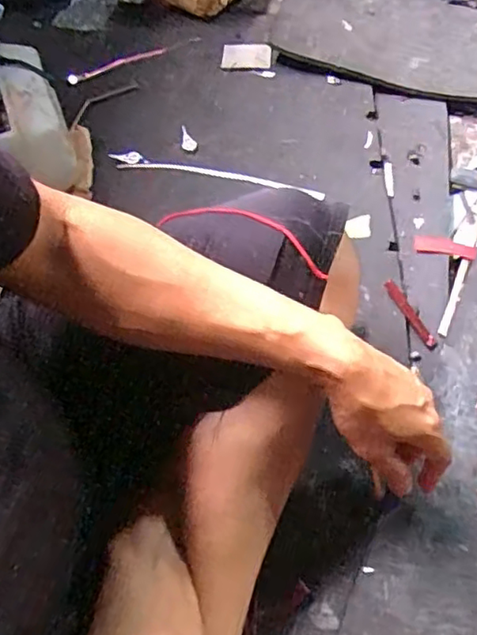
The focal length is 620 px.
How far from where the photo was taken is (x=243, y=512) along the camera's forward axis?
0.494m

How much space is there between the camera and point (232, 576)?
1.634 feet

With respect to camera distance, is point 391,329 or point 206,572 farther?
point 391,329

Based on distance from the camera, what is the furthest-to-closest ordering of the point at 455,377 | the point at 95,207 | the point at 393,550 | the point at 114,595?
the point at 455,377 → the point at 393,550 → the point at 114,595 → the point at 95,207

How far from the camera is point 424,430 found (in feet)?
1.504

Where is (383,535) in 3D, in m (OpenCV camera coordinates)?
(0.127, 0.188, 0.549)

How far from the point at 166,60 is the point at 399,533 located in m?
0.687

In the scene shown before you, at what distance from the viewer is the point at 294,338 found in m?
0.430

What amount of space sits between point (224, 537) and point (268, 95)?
577 millimetres

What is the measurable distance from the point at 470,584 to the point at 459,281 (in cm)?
30.6

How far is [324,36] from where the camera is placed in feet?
2.899

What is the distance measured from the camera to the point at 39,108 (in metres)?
0.686

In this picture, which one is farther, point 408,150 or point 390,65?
point 390,65

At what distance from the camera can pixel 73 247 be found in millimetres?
416

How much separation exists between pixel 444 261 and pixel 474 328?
9.5 cm

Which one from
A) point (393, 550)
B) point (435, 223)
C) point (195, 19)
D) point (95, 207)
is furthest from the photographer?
point (195, 19)

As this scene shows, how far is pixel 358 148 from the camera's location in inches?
30.15

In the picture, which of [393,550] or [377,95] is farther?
[377,95]

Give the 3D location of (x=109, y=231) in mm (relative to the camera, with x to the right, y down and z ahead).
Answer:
(-87, -60, 424)

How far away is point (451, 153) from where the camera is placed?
0.780m

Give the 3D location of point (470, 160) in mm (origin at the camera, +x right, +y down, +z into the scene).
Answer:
(303, -206, 769)

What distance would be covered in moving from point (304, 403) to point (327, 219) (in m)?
0.141

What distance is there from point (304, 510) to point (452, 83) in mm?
619
